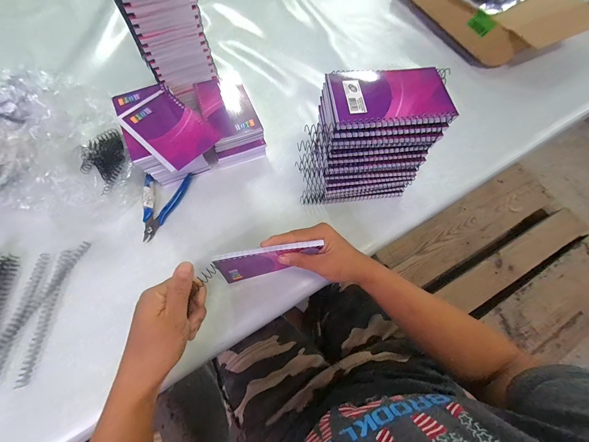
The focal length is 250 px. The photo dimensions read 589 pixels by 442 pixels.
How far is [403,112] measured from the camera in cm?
27.0

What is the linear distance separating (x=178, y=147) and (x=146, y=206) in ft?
0.346

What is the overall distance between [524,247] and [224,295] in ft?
4.079

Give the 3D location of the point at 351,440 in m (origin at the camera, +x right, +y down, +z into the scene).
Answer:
(0.056, 0.214, 0.247)

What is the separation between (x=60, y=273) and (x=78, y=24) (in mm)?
575

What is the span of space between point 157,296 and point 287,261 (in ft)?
0.467

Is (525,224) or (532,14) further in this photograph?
(525,224)

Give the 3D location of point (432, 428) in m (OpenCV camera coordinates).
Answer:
(0.128, 0.191, 0.234)

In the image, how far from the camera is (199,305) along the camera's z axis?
0.877ft

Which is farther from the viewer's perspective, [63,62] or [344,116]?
[63,62]

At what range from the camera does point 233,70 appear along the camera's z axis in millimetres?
526

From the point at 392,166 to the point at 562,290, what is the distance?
1.120 meters

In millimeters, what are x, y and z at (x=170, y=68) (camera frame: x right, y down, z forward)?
(-193, -238, 395)

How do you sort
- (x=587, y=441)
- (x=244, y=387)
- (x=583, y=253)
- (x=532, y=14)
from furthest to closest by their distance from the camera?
(x=583, y=253) → (x=532, y=14) → (x=244, y=387) → (x=587, y=441)

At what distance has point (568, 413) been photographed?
21.6 centimetres

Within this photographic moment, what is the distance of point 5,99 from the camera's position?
36.6cm

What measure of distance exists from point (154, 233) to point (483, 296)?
1.140 m

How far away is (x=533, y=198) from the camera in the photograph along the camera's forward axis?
3.780 feet

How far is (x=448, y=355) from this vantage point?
11.87 inches

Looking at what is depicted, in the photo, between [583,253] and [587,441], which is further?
[583,253]

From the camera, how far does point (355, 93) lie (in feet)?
0.932

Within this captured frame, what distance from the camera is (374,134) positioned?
27.9 cm

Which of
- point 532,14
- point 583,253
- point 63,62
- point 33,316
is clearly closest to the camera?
point 33,316
